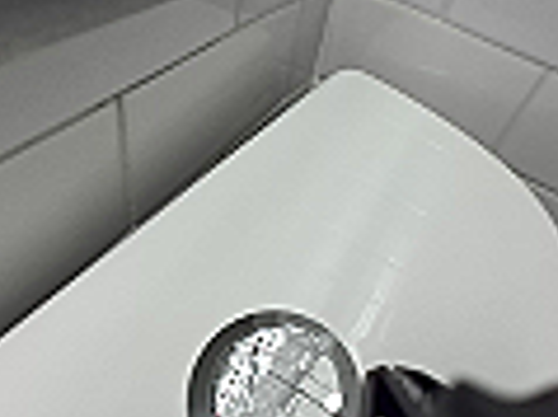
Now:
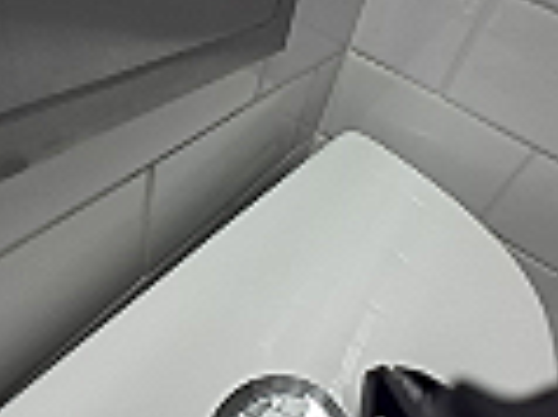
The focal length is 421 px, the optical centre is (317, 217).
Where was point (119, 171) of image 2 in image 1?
[82, 98]
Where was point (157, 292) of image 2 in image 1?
[142, 236]
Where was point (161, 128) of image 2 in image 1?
[124, 51]
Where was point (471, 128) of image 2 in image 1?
[476, 53]
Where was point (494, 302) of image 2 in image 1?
[509, 232]
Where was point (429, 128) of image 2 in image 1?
[431, 59]
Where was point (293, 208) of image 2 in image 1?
[286, 148]
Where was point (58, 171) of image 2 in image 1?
[2, 90]
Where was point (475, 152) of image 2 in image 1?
[483, 79]
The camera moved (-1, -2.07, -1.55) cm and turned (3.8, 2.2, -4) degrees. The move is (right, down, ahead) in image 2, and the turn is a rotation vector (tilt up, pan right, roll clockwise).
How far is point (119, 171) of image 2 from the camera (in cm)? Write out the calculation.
Same point in image 1: (82, 98)
Lens distortion: small
Without the rotation = (82, 98) rotated by (-3.8, -2.2, 4) degrees = (73, 109)
Parallax in y = 109 - 171 = -62 px
Pixels from centre = 109 - 217 = -108 px
Depth = (focal length · move down - pixels from centre · move ahead) / parallax = (421 · (-2.07) - (-108) · (-1.55)) / (-62) = (-871.47 - 167.4) / (-62) = -1038.87 / (-62) = 16.8 cm
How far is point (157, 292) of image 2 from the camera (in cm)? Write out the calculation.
Same point in image 1: (142, 236)
Lens distortion: small
Without the rotation = (142, 236) rotated by (-3.8, -2.2, 4) degrees = (120, 252)
Parallax in y = 252 - 292 = -40 px
Pixels from centre = 252 - 217 = 35 px
Depth = (focal length · move down - pixels from centre · move ahead) / parallax = (421 · (-2.07) - 35 · (-1.55)) / (-40) = (-871.47 - (-54.25)) / (-40) = -817.22 / (-40) = 20.4 cm
